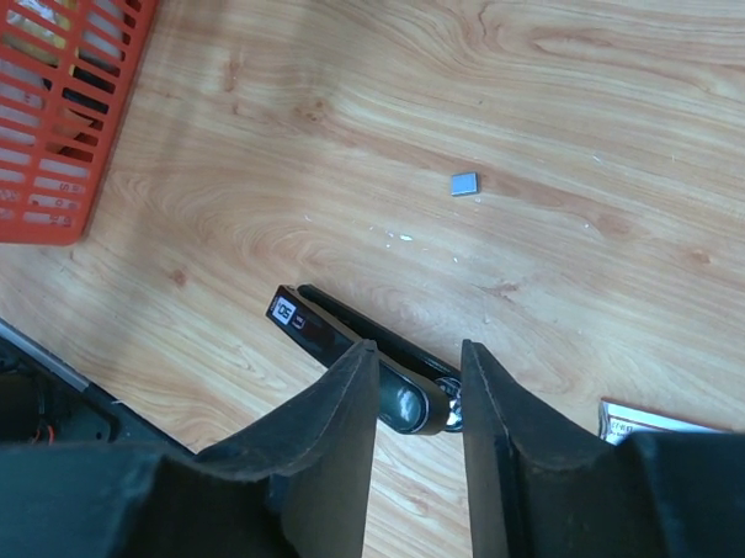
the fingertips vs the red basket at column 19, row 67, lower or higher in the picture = lower
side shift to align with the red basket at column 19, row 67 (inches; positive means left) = 11.0
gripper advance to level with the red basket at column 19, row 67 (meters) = 0.277
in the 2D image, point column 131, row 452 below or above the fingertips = below
